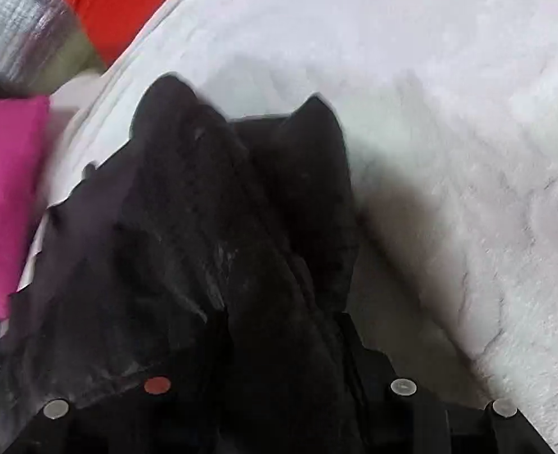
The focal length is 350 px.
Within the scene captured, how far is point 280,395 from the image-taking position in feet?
0.28

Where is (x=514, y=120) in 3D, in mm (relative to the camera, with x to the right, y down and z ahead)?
(102, -46, 119)

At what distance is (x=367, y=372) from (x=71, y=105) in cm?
61.9

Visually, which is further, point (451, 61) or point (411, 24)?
point (411, 24)

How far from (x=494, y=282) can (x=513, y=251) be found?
14 millimetres

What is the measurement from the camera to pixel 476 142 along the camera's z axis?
128 millimetres

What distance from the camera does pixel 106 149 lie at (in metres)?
0.36

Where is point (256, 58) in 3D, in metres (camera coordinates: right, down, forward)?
(-0.017, -0.127, 0.238)

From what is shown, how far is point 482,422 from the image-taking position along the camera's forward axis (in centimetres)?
6.3

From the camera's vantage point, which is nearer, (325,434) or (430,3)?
(325,434)

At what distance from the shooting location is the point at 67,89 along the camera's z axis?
1.751 feet

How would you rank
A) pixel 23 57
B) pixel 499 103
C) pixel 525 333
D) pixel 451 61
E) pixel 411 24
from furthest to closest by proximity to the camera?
1. pixel 23 57
2. pixel 411 24
3. pixel 451 61
4. pixel 499 103
5. pixel 525 333

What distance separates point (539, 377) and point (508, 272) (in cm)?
4.1

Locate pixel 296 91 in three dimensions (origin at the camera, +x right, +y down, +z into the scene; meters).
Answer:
(0.011, -0.083, 0.201)

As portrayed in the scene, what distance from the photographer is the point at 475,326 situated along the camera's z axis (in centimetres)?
10.6

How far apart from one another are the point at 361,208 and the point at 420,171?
31 mm

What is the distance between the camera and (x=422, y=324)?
12.0 centimetres

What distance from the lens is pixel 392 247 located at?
0.14m

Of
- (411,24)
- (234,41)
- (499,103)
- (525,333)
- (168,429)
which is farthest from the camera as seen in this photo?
(234,41)

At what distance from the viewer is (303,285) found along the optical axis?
10.6 centimetres

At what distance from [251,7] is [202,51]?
2.51 inches

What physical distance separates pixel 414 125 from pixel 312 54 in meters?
0.09

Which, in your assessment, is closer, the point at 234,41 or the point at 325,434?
the point at 325,434
